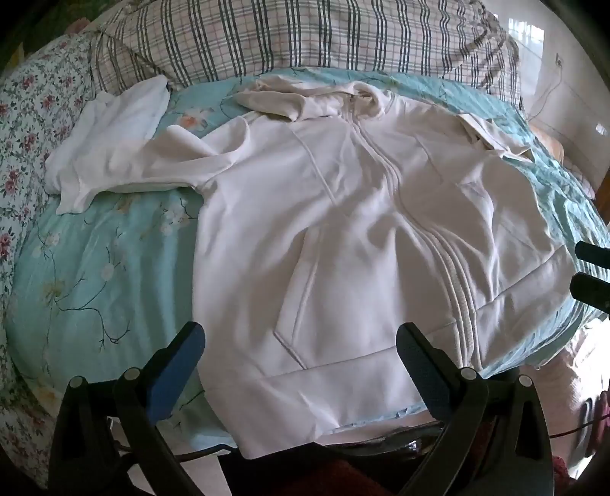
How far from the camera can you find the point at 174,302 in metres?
0.229

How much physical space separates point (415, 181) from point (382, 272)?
7.21 inches

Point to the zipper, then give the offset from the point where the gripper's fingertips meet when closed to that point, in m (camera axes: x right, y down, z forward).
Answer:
(396, 183), offset (0.134, -0.137, 0.168)

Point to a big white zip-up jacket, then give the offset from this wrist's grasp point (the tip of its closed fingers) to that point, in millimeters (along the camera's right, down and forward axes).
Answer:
(343,237), offset (41, -53, 95)

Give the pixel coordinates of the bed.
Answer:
[95, 267]

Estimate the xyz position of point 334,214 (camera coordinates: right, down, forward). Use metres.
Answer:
(0.039, -0.049, 0.269)

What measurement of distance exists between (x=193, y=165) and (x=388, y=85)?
51.8 centimetres

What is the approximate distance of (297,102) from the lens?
37.3cm

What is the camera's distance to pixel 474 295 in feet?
0.587

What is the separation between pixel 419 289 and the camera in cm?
20.2

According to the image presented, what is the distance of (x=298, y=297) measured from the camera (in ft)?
0.647

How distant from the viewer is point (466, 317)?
17.3 cm

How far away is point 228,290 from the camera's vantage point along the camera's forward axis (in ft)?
0.724

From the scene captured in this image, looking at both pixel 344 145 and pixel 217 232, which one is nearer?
pixel 217 232

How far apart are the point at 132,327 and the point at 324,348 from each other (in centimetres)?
21.6

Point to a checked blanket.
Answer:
(305, 34)

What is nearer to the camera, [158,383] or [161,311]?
[158,383]

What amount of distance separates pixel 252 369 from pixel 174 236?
0.202m

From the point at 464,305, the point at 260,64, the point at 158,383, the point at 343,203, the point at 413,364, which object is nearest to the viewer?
the point at 158,383

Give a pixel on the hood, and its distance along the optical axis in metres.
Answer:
[305, 101], 0.368 metres

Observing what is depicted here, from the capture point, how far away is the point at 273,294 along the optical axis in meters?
0.207

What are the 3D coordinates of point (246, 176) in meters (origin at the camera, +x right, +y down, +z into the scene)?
(-0.076, -0.113, 0.311)
